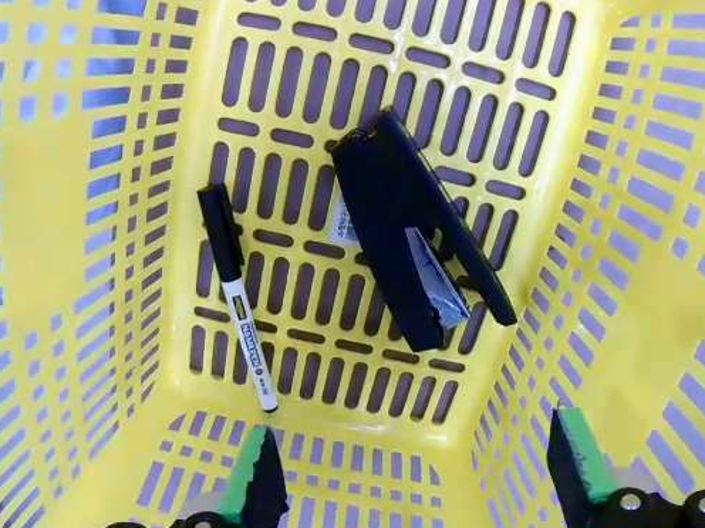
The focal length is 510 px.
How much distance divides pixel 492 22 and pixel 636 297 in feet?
0.48

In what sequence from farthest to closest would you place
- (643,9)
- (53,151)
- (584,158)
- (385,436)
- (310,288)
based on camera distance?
(385,436)
(310,288)
(584,158)
(643,9)
(53,151)

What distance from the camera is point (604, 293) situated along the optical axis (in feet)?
0.65

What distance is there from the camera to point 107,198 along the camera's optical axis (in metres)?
0.20

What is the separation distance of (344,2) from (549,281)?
0.17 m

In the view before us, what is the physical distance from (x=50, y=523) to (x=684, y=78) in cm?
32.8

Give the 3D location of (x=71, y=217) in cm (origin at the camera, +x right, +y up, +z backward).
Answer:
(-10.6, 1.9, -17.4)

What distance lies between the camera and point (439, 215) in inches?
9.18

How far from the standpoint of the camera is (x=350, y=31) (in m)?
0.23

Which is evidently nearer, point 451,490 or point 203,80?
point 203,80

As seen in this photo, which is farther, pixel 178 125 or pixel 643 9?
pixel 178 125

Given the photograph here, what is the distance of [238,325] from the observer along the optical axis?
0.903 feet

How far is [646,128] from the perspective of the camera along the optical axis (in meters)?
0.18

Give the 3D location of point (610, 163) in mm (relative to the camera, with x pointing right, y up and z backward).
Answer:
(115, 47, -207)

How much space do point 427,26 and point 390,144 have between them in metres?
0.07

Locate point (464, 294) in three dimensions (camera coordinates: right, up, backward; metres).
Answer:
(0.061, -0.017, -0.277)

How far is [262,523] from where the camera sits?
0.12 m

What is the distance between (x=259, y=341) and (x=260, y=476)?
165 millimetres

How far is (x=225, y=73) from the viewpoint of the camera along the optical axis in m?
0.24

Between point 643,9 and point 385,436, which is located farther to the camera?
point 385,436

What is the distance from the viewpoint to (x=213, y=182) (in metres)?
0.26

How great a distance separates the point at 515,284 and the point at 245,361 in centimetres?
16.2

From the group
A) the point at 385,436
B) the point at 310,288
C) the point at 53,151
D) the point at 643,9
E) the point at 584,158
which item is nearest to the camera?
the point at 53,151
